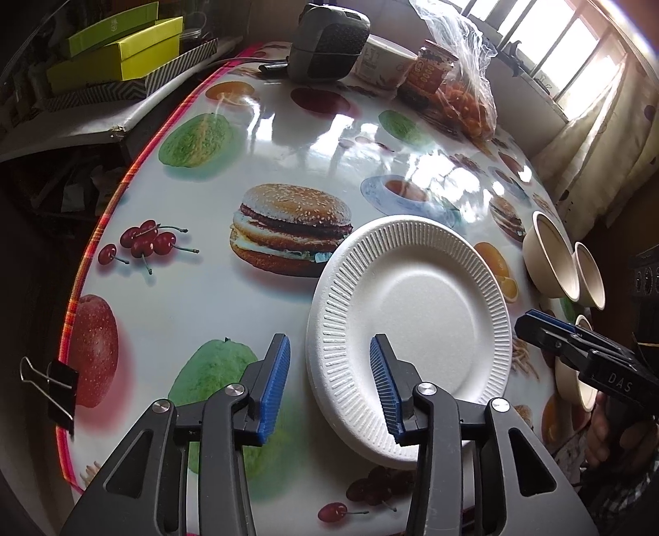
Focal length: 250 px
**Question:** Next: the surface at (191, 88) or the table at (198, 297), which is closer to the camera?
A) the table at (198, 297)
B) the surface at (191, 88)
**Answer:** A) the table at (198, 297)

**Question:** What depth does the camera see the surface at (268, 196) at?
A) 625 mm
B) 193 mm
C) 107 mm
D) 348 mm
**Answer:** B) 193 mm

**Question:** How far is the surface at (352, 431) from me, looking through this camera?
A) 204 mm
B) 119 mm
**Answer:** B) 119 mm

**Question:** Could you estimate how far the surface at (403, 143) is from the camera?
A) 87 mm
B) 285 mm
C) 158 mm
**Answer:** B) 285 mm

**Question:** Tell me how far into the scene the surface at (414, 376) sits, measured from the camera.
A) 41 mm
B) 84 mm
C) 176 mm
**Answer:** B) 84 mm

